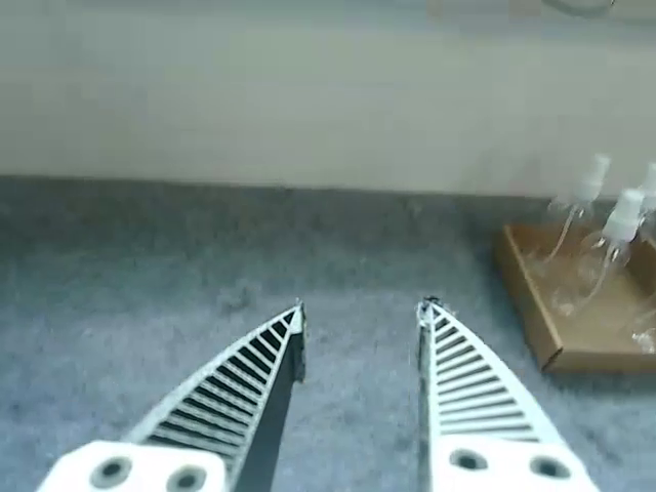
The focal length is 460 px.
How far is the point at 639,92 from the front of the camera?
1.597ft

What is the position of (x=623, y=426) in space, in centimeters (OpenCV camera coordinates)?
(23.7, 14.5, 36.9)

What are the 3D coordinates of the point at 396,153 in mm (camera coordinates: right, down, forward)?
(81, -109, 547)

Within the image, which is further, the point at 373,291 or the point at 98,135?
the point at 98,135

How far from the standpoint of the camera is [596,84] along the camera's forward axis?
0.481 metres

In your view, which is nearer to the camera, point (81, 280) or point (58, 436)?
point (58, 436)

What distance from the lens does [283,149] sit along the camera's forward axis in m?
0.542

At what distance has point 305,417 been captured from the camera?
36.8 cm

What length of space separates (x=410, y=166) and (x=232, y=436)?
50.7cm

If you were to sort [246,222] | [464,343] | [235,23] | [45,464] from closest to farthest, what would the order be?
[464,343]
[45,464]
[235,23]
[246,222]

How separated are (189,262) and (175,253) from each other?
0.021 meters

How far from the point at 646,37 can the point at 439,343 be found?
1.616 ft

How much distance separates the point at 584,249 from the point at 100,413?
492 millimetres

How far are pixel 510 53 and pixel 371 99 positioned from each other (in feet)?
0.468

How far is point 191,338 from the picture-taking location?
1.374 feet

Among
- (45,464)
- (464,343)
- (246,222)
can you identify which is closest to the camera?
(464,343)

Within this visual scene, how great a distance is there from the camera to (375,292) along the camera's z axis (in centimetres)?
45.7

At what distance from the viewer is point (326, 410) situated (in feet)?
1.221

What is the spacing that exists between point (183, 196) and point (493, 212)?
0.369 meters

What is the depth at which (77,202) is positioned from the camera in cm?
54.9

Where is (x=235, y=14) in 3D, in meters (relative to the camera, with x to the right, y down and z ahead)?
(-0.086, -0.215, 0.433)

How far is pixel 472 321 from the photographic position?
1.428 ft

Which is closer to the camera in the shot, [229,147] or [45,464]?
[45,464]
